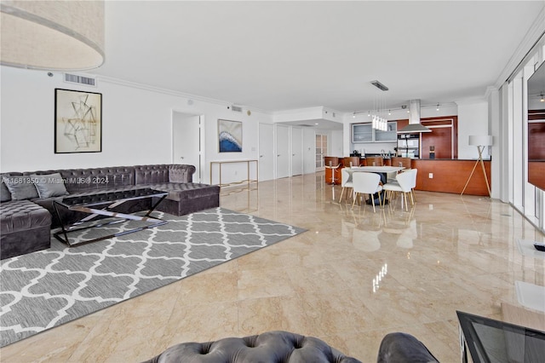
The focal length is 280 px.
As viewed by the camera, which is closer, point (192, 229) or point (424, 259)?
point (424, 259)

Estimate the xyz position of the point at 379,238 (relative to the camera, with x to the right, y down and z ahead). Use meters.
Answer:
(1.38, 0.73, 3.61)

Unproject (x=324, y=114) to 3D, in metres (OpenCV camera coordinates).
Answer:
(1.71, -2.18, 9.10)

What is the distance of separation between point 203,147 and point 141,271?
534 centimetres

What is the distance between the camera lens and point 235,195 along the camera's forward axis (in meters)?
7.07

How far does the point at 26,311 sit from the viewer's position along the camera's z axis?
2.01 m

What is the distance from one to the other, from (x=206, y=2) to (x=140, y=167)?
3986 millimetres

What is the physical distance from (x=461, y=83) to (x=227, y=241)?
604 cm

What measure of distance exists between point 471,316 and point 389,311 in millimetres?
1021

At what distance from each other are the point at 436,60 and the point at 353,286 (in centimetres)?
409

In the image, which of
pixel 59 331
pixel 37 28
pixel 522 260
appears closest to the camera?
pixel 37 28

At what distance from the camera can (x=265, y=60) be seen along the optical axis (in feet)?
14.4

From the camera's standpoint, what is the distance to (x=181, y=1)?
271cm

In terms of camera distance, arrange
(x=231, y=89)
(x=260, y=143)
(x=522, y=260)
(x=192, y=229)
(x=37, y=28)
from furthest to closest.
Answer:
(x=260, y=143) > (x=231, y=89) > (x=192, y=229) > (x=522, y=260) > (x=37, y=28)

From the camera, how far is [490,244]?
10.8 feet

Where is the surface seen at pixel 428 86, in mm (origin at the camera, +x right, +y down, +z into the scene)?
(3533, -2147, 6301)

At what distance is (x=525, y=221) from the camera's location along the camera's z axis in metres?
4.23

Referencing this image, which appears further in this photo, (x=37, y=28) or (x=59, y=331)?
(x=59, y=331)

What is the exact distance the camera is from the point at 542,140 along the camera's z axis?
2.24 m

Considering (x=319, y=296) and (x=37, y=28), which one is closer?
(x=37, y=28)

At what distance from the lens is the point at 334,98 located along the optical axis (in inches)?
298

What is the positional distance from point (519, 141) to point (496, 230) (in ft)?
7.69

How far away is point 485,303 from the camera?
2.05m
